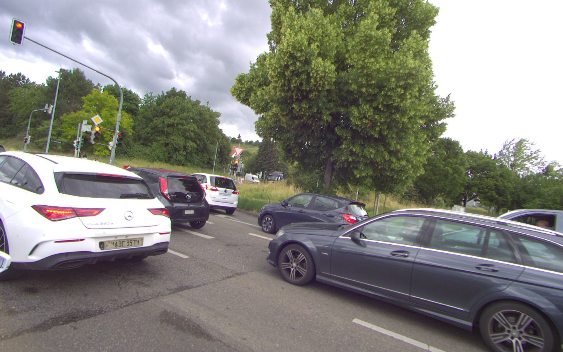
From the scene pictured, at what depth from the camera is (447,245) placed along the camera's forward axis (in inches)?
187

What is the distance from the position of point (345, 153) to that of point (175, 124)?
55.0m

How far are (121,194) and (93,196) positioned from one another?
0.33 meters

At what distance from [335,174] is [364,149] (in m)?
5.37

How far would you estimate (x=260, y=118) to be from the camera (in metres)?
13.9

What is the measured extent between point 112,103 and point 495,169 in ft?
211

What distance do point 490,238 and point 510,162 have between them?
5450 cm

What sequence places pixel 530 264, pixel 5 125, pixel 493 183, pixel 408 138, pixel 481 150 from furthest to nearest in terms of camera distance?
pixel 5 125
pixel 481 150
pixel 493 183
pixel 408 138
pixel 530 264

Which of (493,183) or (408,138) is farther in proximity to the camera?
(493,183)

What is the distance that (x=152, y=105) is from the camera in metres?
65.5

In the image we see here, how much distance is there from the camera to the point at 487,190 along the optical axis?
41.5m

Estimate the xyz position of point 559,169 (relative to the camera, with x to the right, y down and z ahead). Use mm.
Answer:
(47617, -2295, 49878)

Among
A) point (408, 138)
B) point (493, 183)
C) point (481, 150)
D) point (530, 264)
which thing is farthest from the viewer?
point (481, 150)

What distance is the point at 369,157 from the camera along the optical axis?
422 inches

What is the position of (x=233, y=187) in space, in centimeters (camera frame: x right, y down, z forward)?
(-221, 17, 1289)

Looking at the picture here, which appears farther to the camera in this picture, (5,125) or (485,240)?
(5,125)

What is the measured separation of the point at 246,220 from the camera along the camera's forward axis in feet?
38.9

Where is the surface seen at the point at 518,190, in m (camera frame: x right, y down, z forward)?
(36.44, 0.94, 44.73)

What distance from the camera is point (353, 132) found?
11410 mm

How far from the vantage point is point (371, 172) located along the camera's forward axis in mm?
10901

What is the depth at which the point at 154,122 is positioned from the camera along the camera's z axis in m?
58.7

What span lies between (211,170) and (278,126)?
55888 mm

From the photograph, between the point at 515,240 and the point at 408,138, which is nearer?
the point at 515,240
